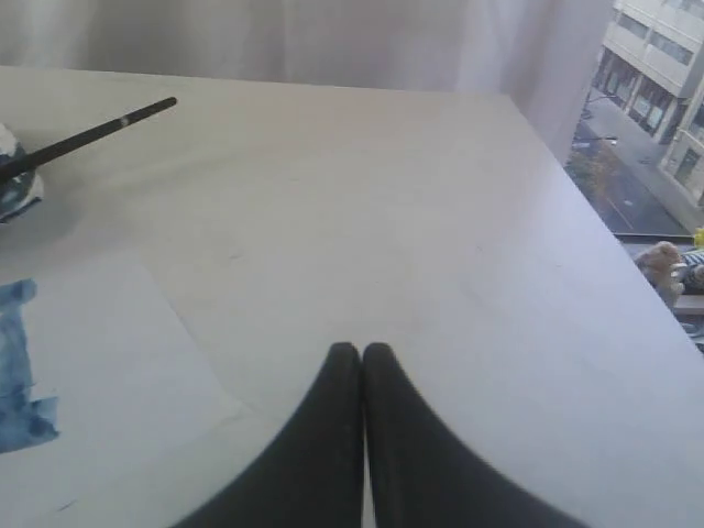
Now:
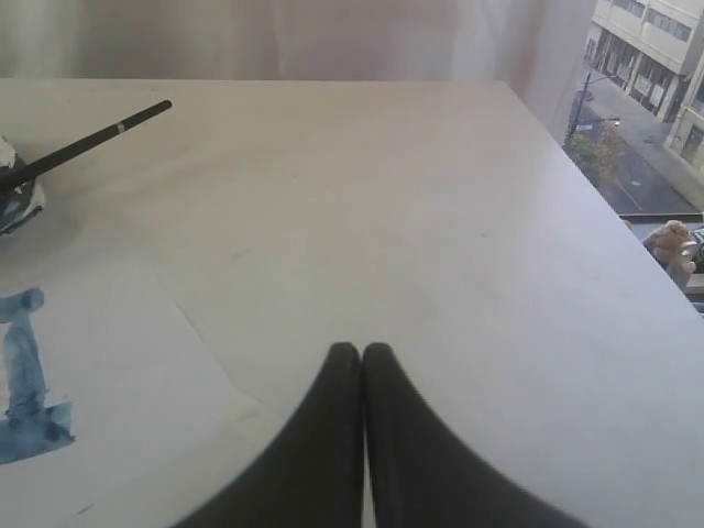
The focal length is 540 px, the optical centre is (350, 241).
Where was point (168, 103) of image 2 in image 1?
[174, 100]
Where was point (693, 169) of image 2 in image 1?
[686, 192]
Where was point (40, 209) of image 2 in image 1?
[38, 200]
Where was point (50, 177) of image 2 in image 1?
[50, 168]
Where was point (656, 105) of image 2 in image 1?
[653, 126]
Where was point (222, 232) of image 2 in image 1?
[219, 232]
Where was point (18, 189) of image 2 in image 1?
[17, 179]
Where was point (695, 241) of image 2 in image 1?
[685, 263]
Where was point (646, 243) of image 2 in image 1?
[637, 263]
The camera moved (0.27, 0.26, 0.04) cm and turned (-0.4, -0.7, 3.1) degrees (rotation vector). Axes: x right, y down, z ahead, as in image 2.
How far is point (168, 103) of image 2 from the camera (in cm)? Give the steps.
Same point in image 1: (174, 100)
Lens distortion: small
Without the rotation = (174, 100) rotated by (0.4, 0.7, -3.1) degrees = (174, 106)
Disparity in x = 174 − 168 = 6 px, too small to triangulate
Estimated depth ≈ 51.7 cm
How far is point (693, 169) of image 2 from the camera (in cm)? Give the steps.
Same point in image 1: (686, 192)
Lens distortion: small
Without the rotation = (686, 192) rotated by (0.4, 0.7, -3.1) degrees = (692, 169)
Disparity in x = 692 − 693 = -1 px, too small to triangulate
Estimated depth ≈ 209.0 cm
